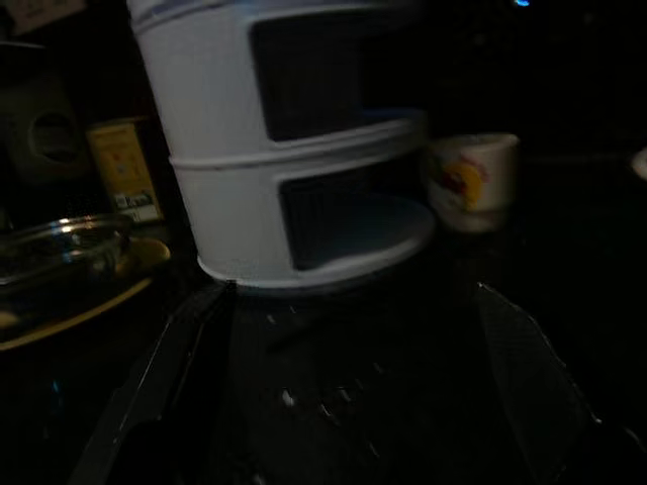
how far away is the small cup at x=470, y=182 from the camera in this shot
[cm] 37.0
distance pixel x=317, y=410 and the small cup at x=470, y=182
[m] 0.251
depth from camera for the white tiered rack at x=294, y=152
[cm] 28.6
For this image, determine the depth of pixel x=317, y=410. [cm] 21.2
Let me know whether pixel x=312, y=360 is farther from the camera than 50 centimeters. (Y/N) N
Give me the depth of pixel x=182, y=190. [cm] 36.3
